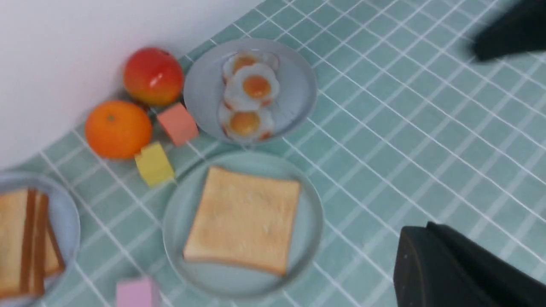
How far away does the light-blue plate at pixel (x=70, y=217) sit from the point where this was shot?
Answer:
Approx. 0.463 metres
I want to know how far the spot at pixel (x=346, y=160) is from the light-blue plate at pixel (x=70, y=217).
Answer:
Approx. 0.355 metres
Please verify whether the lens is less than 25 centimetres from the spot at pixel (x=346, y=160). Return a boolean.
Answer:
False
